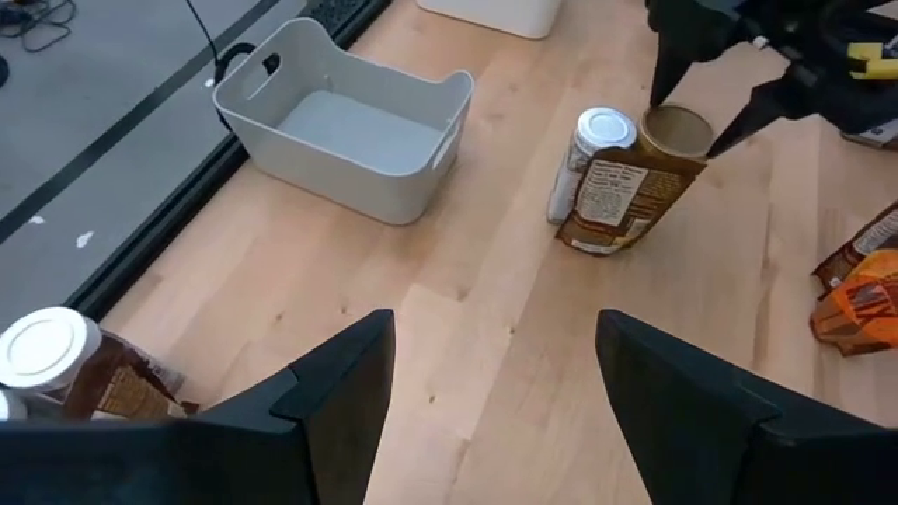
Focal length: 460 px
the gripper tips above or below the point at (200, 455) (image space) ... above
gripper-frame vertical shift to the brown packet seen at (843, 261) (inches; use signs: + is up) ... -3
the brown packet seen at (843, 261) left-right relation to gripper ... right
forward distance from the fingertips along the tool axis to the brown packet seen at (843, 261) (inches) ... 10
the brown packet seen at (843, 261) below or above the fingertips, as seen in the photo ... above
